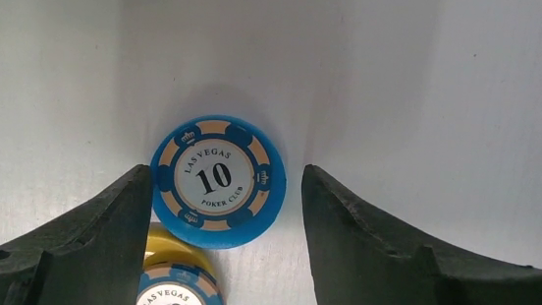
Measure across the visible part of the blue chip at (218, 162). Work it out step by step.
Actual span ≈ 4.7 cm
Opposite edges: (218, 116), (218, 248)
Span in pixels = 248 − 116 = 132 px
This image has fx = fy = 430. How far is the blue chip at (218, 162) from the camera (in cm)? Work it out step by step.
Depth = focal length × actual span ÷ span in pixels = 430 × 4.7 ÷ 132 = 15.3 cm
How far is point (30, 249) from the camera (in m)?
0.076
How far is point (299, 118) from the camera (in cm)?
15.3
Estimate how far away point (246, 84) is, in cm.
15.0
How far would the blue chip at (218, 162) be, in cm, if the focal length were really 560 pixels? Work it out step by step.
Depth = focal length × actual span ÷ span in pixels = 560 × 4.7 ÷ 132 = 19.9 cm
